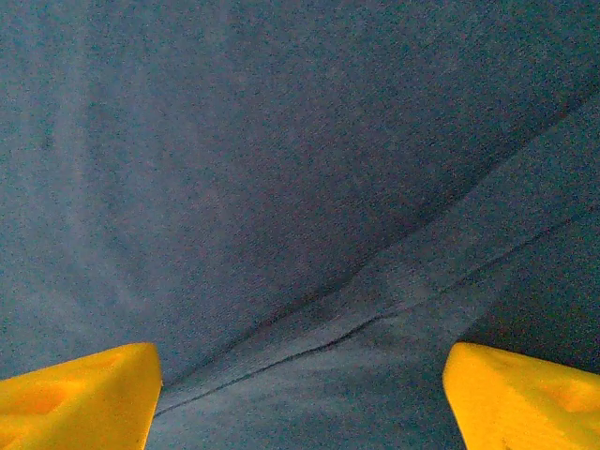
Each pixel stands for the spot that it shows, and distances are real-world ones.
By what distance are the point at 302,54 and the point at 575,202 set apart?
2.67 inches

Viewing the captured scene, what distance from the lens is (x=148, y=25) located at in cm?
10.8

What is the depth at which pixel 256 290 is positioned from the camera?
11.1 centimetres

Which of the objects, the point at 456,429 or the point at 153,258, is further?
the point at 153,258

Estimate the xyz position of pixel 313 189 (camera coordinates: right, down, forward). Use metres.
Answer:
(0.003, -0.008, 0.096)

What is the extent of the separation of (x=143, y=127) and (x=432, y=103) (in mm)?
88

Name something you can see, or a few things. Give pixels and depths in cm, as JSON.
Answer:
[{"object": "fabric", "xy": [280, 142], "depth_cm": 9.7}]

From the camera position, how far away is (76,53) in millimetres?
123

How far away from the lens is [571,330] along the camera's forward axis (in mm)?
78

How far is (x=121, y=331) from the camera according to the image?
14.5cm

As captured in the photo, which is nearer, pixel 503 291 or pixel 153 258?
pixel 503 291

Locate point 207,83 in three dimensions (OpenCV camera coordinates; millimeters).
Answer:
(-27, -39, 103)

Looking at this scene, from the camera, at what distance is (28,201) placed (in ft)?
0.51

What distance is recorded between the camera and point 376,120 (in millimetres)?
85

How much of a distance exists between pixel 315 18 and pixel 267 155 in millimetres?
35

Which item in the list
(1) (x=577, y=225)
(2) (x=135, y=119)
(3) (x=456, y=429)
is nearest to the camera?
(1) (x=577, y=225)

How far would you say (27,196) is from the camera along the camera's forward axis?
154 millimetres

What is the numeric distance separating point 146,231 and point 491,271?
0.11 m
